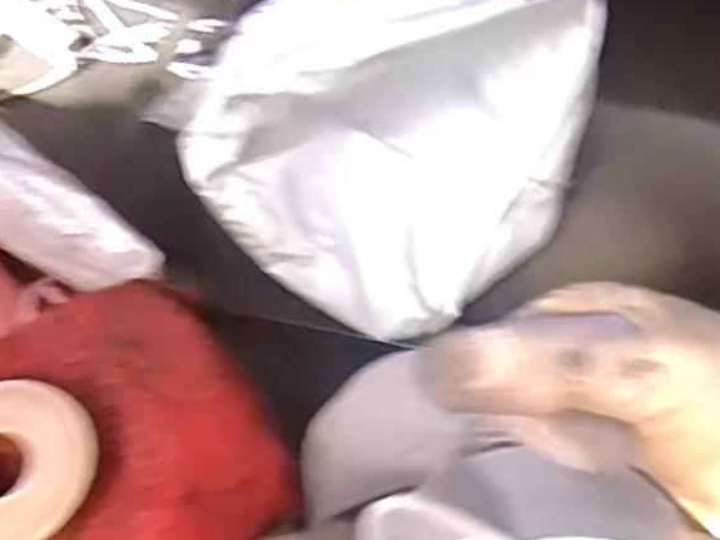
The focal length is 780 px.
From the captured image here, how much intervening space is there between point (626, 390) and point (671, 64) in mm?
1427

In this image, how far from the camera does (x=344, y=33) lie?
0.698 metres

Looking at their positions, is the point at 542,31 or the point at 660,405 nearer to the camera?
the point at 660,405

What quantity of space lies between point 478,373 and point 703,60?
141.4 cm

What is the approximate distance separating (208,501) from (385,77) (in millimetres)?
757

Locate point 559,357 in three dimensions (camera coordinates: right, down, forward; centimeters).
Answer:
(4.9, 2.2, 19.0)

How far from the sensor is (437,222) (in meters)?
0.844

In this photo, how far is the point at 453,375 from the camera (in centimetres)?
19.0

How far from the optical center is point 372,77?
107.5 cm

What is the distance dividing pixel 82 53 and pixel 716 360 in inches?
45.68

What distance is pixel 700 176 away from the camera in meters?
1.036

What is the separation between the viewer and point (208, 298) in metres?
0.993

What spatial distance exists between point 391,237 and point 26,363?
445mm

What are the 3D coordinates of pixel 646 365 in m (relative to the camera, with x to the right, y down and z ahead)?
(0.071, 0.023, 0.191)

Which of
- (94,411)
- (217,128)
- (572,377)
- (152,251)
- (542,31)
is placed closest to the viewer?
(572,377)

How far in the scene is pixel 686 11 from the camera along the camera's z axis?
4.560 feet

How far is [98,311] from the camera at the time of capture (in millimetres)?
513

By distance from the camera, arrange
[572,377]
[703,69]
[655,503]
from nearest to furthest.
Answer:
[572,377]
[655,503]
[703,69]

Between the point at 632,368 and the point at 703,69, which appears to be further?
the point at 703,69

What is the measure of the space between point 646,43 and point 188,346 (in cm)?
126.8

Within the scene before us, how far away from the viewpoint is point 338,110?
3.624ft

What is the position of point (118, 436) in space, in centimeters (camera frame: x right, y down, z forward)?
(-14.3, 9.8, 45.9)
